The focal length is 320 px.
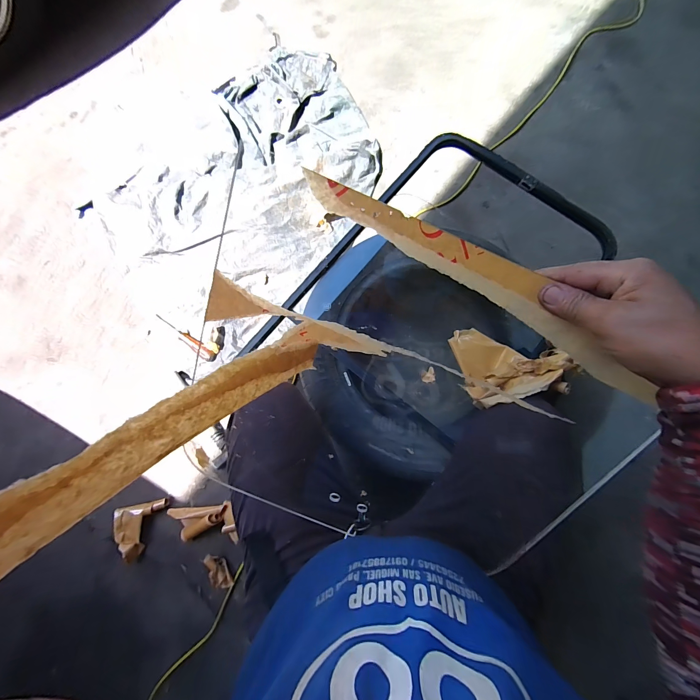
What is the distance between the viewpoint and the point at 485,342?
63.1 cm

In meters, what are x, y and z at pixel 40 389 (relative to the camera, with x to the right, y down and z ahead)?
(-0.792, 0.102, 0.838)

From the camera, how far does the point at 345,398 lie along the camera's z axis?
64.5 centimetres

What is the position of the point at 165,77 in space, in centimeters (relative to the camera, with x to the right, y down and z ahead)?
(-58.3, -86.6, 104.1)

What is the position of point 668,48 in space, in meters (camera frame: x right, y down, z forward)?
(1.106, -1.045, 1.119)

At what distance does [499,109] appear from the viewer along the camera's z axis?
98.8 centimetres

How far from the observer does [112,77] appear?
106.2cm

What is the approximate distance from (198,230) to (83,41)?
3.532 ft

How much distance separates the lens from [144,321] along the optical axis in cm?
87.1

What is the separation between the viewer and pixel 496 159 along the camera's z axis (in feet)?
2.335

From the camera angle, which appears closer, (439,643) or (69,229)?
(439,643)

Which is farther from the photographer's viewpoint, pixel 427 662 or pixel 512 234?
pixel 512 234

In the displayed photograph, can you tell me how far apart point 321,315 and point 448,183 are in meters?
0.592

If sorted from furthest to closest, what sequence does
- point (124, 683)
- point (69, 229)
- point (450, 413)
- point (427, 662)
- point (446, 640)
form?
point (69, 229) → point (124, 683) → point (450, 413) → point (446, 640) → point (427, 662)

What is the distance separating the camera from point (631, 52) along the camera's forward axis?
1.080 metres

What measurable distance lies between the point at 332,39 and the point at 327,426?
124.2 cm

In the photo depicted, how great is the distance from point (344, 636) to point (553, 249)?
39.70 inches

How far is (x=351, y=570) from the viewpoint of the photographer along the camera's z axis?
0.313m

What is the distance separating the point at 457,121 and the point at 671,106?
65.4 centimetres

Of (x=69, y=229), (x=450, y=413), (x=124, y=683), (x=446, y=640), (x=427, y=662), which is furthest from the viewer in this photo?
(x=69, y=229)

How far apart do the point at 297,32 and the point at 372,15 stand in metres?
0.259

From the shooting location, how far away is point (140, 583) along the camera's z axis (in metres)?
0.741

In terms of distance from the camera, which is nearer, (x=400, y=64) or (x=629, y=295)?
(x=629, y=295)
